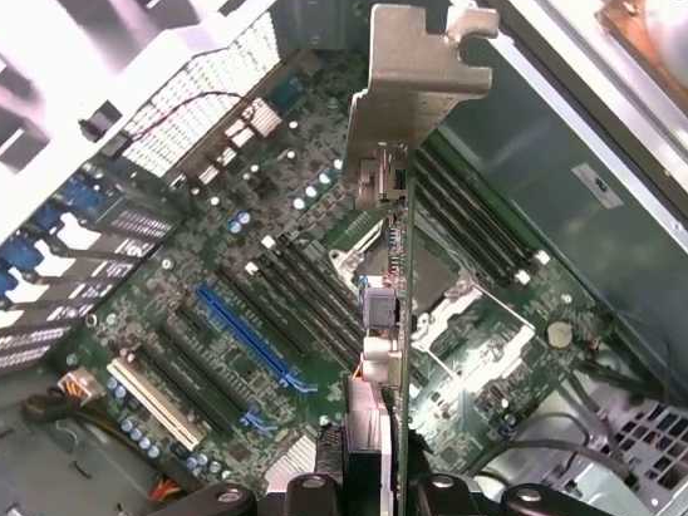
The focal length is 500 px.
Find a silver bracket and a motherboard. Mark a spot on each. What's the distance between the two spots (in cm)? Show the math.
Silver bracket: at (418, 79), depth ≈ 9.7 cm
Motherboard: at (220, 353), depth ≈ 36.8 cm
Offset in the image plane ≈ 13.8 cm
Depth offset = 36.8 - 9.7 = 27.1 cm
Straight-line distance = √(offset in the image plane² + depth offset²) = √(13.8² + 27.1²) = 30.4 cm
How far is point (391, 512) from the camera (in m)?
0.12
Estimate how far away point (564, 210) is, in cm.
30.7
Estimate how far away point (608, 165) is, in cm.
22.3
